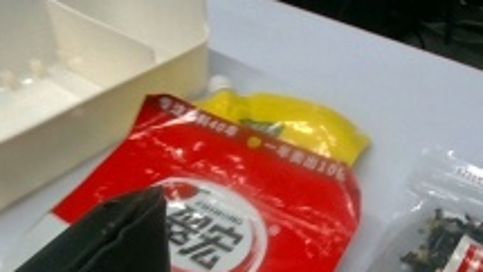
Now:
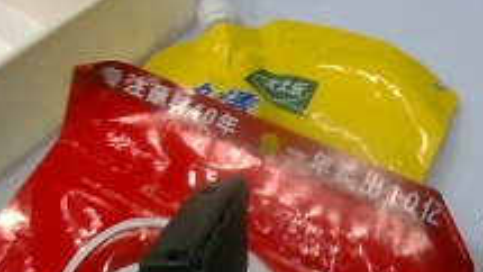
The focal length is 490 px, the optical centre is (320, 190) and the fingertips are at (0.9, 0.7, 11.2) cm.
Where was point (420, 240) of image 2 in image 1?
[334, 190]
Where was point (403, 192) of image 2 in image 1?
[326, 165]
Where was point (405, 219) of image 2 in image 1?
[327, 179]
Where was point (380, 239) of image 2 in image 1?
[313, 188]
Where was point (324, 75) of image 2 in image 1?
[288, 123]
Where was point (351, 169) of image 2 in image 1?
[300, 154]
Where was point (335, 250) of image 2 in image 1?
[288, 194]
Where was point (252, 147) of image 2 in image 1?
[244, 143]
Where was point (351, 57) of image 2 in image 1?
[306, 114]
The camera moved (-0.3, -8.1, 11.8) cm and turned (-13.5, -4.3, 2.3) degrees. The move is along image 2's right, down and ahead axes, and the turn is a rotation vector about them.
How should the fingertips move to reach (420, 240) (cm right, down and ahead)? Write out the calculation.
Same point in image 1: (334, 190)
Lens distortion: small
With the camera's turn undone = (334, 190) rotated by (13.5, 4.3, -2.3) degrees = (370, 71)
Disparity in y = 71 - 240 = -169 px
Pixels from centre = 71 - 190 = -119 px
Depth = (focal length * move down - pixels from centre * move ahead) / disparity = (490 * (-8.1) - (-119) * 11.8) / (-169) = (-3969 - (-1404.2)) / (-169) = -2564.8 / (-169) = 15.2 cm
Right of the camera = (x - centre x) * depth / focal length = (420 - 320) * 15.2 / 490 = 3.1 cm
Down from the camera = (y - centre y) * depth / focal length = (240 - 190) * 15.2 / 490 = 1.6 cm
Offset = (right, down, depth) - fingertips = (3.1, 1.6, 15.2) - (0.9, 0.7, 11.2) = (2.2, 0.9, 4.0) cm
Between the fingers? no
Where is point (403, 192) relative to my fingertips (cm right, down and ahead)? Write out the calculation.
Same point in image 1: (326, 165)
Lens distortion: small
With the camera's turn undone = (326, 165) rotated by (13.5, 4.3, -2.3) degrees = (361, 44)
Disparity in y = 44 - 192 = -148 px
Pixels from centre = 44 - 190 = -146 px
Depth = (focal length * move down - pixels from centre * move ahead) / disparity = (490 * (-8.1) - (-146) * 11.8) / (-148) = (-3969 - (-1722.8)) / (-148) = -2246.2 / (-148) = 15.2 cm
Right of the camera = (x - centre x) * depth / focal length = (403 - 320) * 15.2 / 490 = 2.6 cm
Down from the camera = (y - centre y) * depth / focal length = (192 - 190) * 15.2 / 490 = 0.1 cm
Offset = (right, down, depth) - fingertips = (2.6, 0.1, 15.2) - (0.9, 0.7, 11.2) = (1.7, -0.6, 4.0) cm
Between the fingers? no
